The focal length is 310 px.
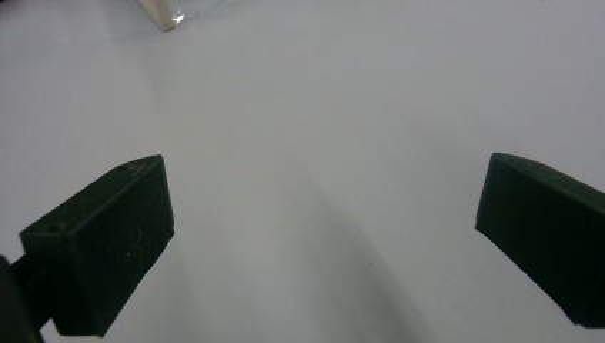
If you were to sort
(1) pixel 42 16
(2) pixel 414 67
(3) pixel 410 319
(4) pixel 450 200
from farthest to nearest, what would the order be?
(1) pixel 42 16 > (2) pixel 414 67 > (4) pixel 450 200 > (3) pixel 410 319

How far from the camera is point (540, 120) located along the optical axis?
193 millimetres

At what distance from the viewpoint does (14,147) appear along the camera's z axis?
0.213 meters

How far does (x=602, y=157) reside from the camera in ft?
0.578

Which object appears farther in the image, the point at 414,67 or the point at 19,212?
the point at 414,67

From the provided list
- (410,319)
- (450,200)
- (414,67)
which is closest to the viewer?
(410,319)

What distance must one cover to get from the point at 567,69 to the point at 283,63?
202 millimetres

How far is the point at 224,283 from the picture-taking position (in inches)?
6.08

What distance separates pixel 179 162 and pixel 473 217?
6.85 inches

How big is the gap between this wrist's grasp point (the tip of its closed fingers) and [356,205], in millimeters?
64

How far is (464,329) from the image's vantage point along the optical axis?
0.446ft

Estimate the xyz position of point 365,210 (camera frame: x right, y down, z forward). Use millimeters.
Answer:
(35, 22, 170)

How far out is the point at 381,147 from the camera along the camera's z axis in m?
0.191

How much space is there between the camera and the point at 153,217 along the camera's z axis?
0.259ft

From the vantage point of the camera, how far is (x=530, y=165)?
0.257 feet

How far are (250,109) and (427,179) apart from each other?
124mm

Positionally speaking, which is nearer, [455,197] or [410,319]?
[410,319]

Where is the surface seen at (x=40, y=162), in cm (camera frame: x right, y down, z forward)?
(-17.4, -0.6, 20.5)

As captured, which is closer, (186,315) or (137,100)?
(186,315)

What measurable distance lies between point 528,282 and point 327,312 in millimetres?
95

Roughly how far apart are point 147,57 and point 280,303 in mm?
224

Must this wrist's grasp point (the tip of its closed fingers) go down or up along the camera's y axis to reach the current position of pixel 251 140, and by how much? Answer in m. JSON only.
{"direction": "up", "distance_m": 0.026}

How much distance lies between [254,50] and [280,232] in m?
0.158

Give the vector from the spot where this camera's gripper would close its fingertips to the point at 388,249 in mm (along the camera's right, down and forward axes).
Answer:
(35, 33, 45)

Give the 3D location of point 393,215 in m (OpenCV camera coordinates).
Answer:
(0.049, 0.024, 0.167)

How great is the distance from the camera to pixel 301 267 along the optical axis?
0.511 feet

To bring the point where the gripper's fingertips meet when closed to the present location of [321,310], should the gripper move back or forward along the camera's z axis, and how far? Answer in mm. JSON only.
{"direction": "forward", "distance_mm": 32}
